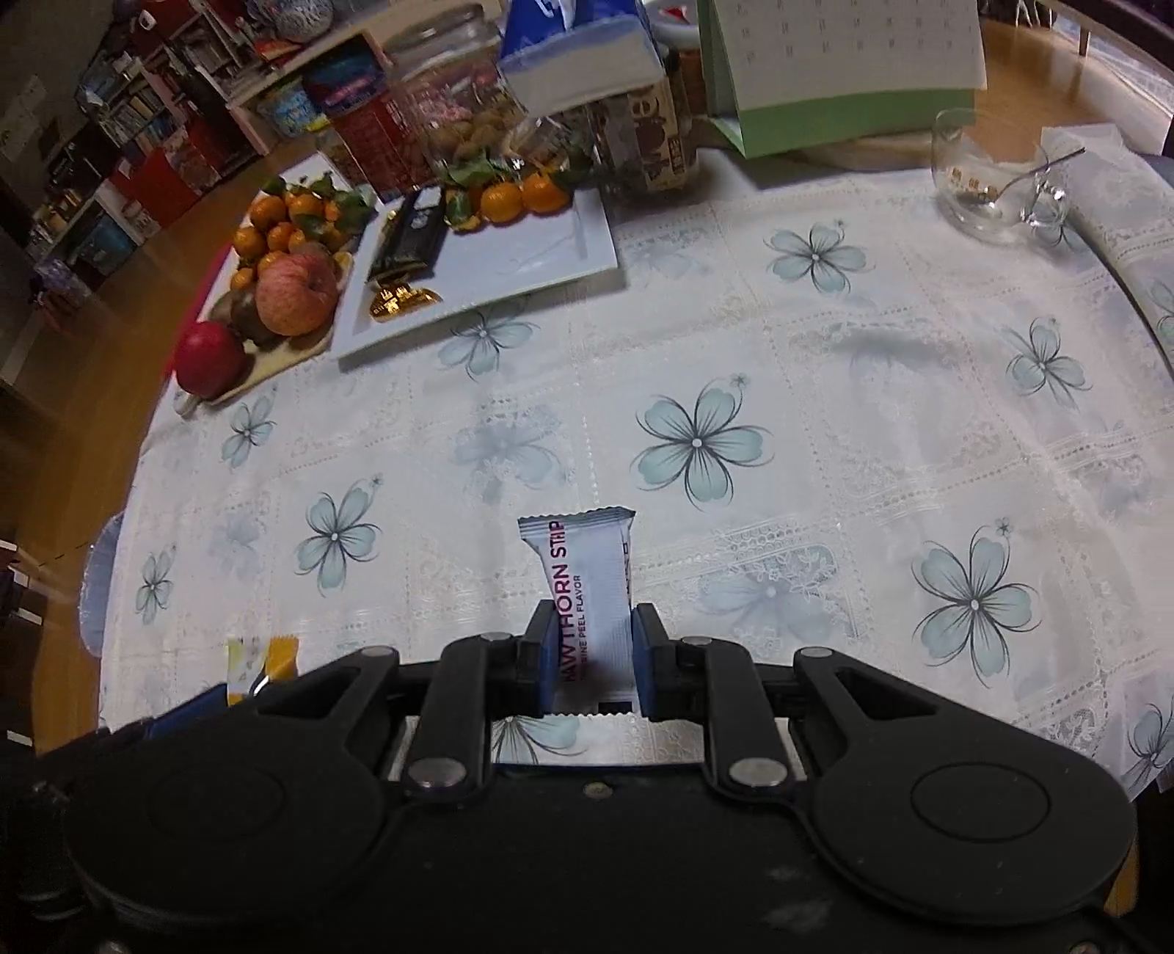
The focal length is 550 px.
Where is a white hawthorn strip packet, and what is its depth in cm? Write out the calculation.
Position in the image: (591, 580)
Endpoints: (575, 514), (598, 705)
Span in pixels = √((598 − 575)² + (705 − 514)²) = 192 px
True span ≈ 5.1 cm
Distance from the camera = focal length × true span / span in pixels = 550 × 5.1 / 192 = 14.6 cm
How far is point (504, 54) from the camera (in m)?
0.275
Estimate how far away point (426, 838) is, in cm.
4.5
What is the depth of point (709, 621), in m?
0.262
